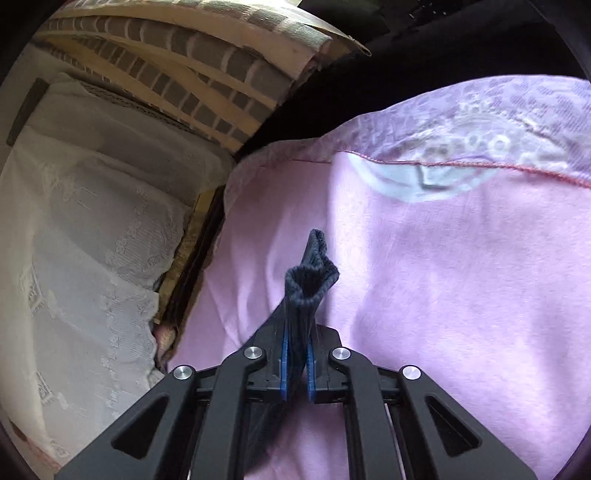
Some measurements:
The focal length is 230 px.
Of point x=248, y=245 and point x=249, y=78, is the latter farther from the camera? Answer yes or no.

No.

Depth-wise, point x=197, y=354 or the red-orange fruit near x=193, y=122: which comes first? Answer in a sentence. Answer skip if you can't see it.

skip

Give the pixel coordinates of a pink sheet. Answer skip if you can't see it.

x=461, y=295

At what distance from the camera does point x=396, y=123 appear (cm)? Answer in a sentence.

It's 13.4 cm away.

